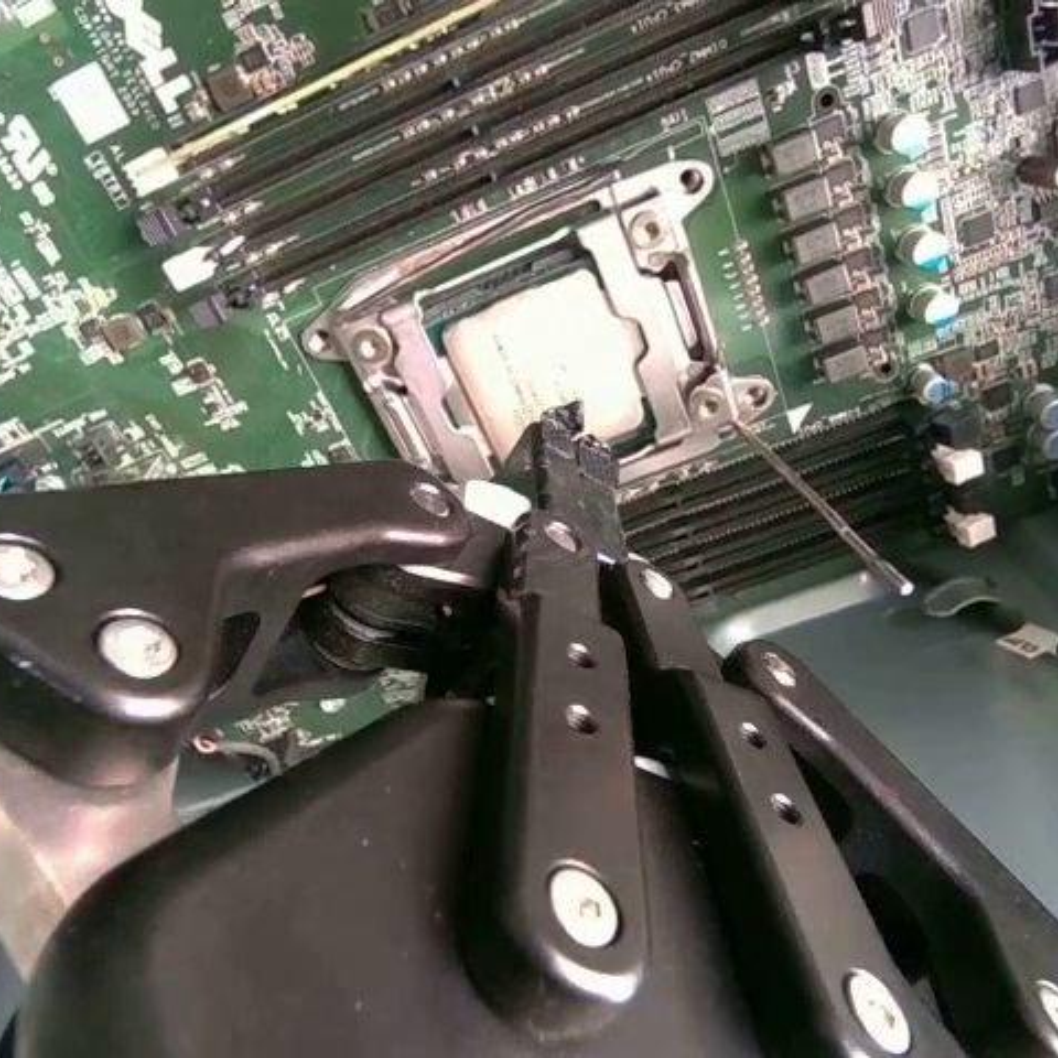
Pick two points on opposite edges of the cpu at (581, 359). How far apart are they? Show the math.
Physical size ≈ 4.3 cm
Edges: (473, 401), (642, 337)
Apparent size = √((642 - 473)² + (401 - 337)²) = 181 px
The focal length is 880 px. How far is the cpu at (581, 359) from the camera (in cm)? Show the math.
Distance from the camera = focal length × physical size / apparent size = 880 × 4.3 / 181 = 20.9 cm
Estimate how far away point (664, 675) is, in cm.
10.4
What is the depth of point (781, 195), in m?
0.192
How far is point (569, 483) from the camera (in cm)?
14.7
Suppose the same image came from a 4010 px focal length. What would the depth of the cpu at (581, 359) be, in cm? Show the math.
Distance from the camera = focal length × physical size / apparent size = 4010 × 4.3 / 181 = 95.3 cm
